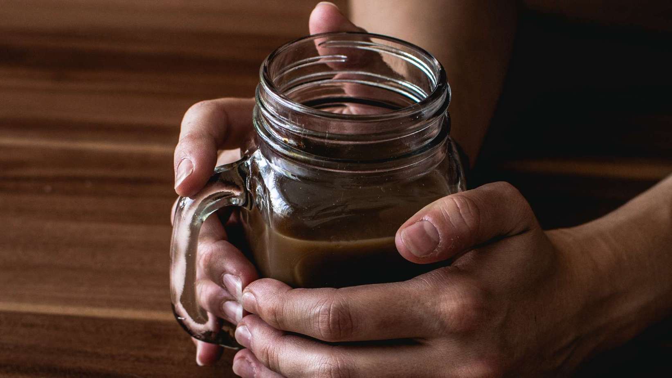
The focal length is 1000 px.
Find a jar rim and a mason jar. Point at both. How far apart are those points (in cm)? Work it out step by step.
Jar rim: pixel (356, 118), depth ≈ 33.9 cm
Mason jar: pixel (327, 169), depth ≈ 35.0 cm
Gap in the image plane ≈ 2.0 cm
Depth gap = 35.0 − 33.9 = 1.1 cm
Total distance = √(gap in the image plane² + depth gap²) = √(2.0² + 1.1²) = 2.3 cm
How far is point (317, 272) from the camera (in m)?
0.361
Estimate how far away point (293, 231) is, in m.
0.354
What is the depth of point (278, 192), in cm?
35.8
